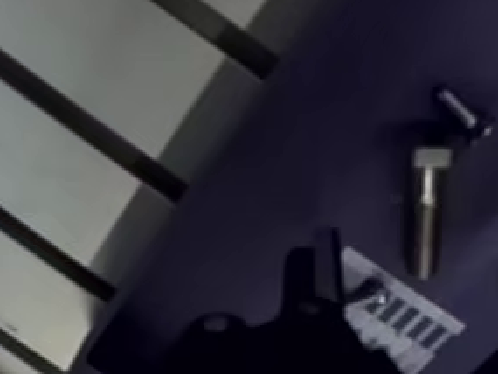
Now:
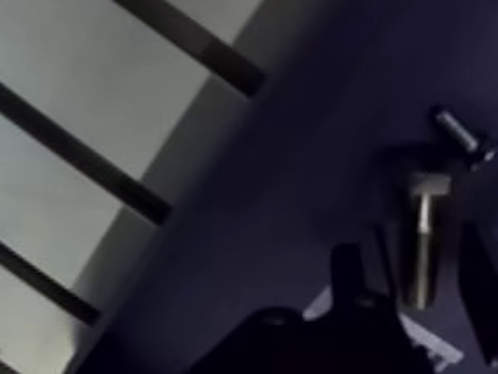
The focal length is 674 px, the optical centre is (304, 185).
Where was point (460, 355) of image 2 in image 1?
[462, 326]
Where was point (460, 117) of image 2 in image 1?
[460, 96]
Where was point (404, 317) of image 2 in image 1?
[405, 289]
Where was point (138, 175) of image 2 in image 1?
[155, 154]
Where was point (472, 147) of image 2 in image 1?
[471, 123]
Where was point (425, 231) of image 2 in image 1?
[428, 203]
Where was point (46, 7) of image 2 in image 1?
out of view
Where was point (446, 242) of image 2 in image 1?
[448, 213]
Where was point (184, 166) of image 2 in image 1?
[199, 144]
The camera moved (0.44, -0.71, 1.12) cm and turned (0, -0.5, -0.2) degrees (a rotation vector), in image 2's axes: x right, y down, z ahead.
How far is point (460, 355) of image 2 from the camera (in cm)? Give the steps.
In image 1: (462, 326)
Lens distortion: too large to triangulate
Depth by eye ≈ 20.5 cm
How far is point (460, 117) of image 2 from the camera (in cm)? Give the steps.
In image 1: (460, 96)
Lens distortion: small
With the camera's turn undone = (460, 96) rotated by (0, 0.5, 0.2) degrees = (467, 96)
Disparity in y = 96 - 117 = -21 px
Pixels from centre = 96 - 185 = -89 px
Depth = (focal length * move down - pixels from centre * move ahead) / disparity = (674 * (-0.71) - (-89) * 1.12) / (-21) = (-478.54 - (-99.68)) / (-21) = -378.86 / (-21) = 18.0 cm
